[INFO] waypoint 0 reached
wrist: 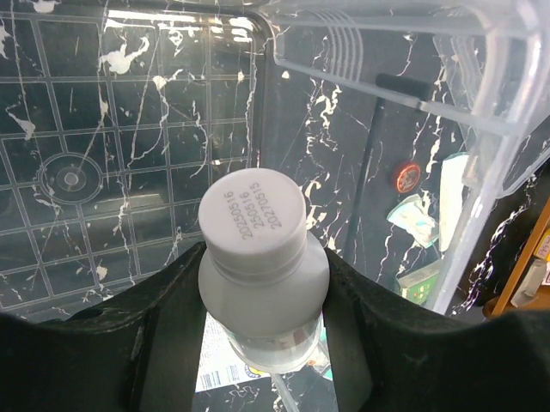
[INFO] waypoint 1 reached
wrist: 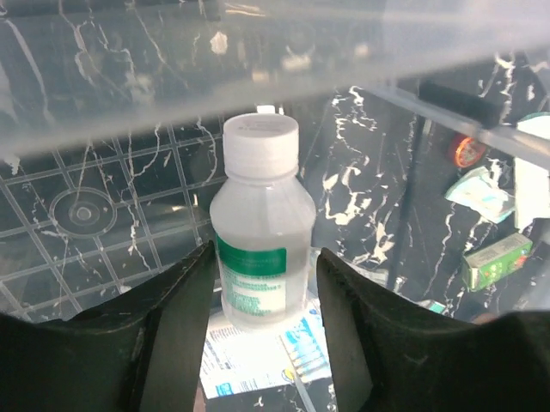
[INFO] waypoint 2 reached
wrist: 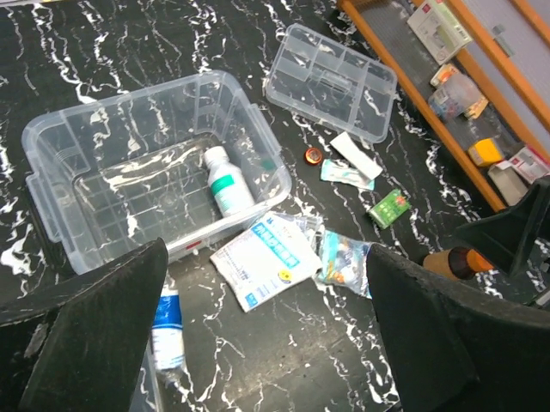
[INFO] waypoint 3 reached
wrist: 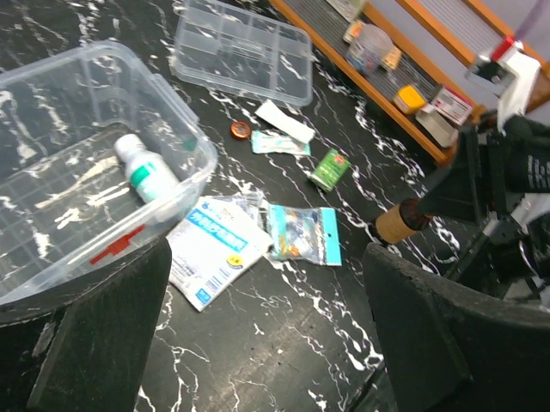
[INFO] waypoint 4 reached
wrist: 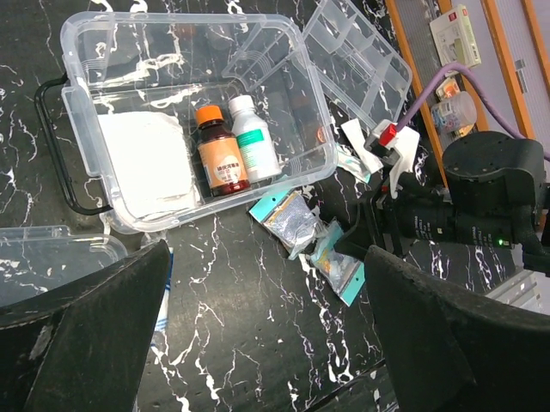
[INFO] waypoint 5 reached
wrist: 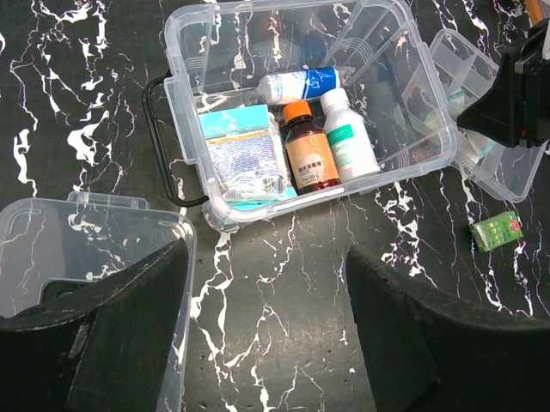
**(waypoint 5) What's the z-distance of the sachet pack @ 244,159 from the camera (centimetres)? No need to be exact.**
32 cm

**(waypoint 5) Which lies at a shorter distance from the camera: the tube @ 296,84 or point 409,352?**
point 409,352

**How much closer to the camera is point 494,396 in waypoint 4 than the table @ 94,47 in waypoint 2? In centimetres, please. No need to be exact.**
41 cm

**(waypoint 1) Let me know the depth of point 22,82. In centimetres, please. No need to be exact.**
11 cm

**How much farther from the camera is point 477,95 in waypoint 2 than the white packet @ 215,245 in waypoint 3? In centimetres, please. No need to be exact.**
18 cm

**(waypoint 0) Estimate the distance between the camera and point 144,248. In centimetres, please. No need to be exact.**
19 cm

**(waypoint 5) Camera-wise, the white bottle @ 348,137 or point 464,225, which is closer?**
the white bottle @ 348,137

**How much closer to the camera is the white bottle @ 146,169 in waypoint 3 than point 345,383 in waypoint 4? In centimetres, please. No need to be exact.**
11 cm

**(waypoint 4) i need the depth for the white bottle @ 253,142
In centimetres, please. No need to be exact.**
38 cm

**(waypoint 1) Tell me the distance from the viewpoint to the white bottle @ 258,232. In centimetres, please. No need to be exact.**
13 cm

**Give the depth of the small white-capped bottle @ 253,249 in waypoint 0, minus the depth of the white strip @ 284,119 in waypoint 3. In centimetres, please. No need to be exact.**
-40 cm

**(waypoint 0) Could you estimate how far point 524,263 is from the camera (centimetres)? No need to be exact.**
41 cm

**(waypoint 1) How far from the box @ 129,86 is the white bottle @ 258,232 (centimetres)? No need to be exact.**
7 cm

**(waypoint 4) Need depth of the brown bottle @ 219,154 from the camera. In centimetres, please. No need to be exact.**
36 cm

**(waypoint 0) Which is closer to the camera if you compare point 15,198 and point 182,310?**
point 182,310

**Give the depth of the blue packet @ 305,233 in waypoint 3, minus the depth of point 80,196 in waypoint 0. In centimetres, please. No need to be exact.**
27 cm

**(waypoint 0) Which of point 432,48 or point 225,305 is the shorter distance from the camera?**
point 225,305

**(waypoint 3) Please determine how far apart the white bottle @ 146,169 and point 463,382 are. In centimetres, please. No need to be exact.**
34 cm

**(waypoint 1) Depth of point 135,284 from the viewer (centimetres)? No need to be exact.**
18 cm

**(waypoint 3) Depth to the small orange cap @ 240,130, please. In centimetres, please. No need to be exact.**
46 cm

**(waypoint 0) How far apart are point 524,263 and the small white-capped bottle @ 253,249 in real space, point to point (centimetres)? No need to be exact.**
45 cm

